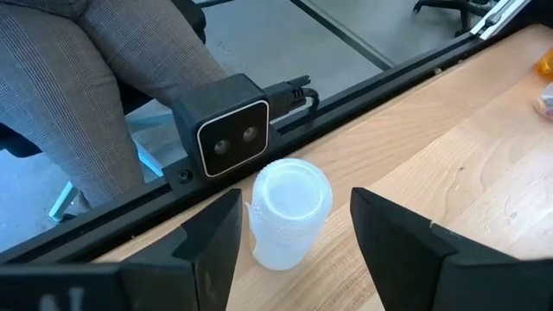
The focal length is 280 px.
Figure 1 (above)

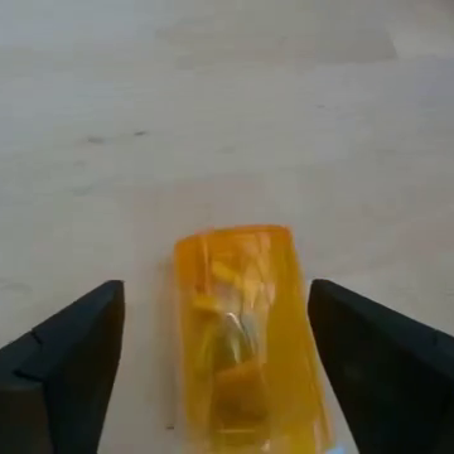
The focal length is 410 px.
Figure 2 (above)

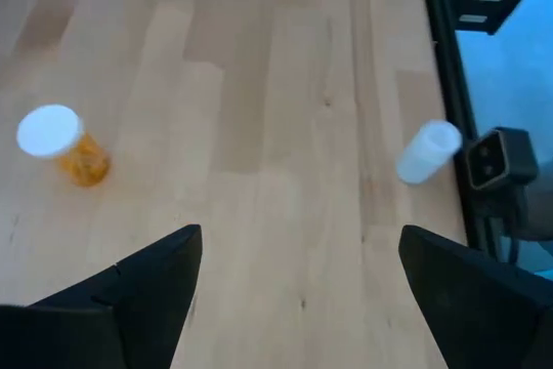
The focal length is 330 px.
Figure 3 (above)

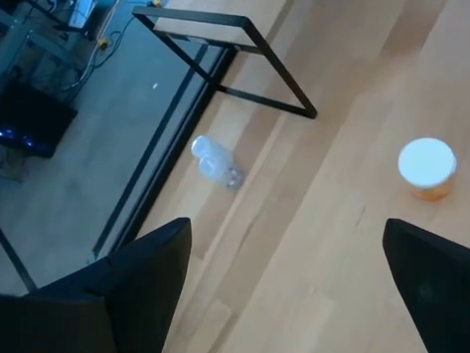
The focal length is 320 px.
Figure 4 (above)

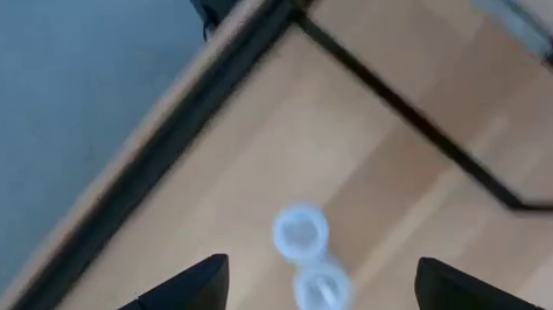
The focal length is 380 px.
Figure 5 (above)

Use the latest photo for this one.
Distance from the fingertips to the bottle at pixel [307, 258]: 9.5 centimetres.
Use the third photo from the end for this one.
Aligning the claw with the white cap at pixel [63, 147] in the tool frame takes 16.5 centimetres to the left and 0.0 centimetres up.
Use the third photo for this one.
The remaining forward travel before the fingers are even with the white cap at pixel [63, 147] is 14.5 centimetres.
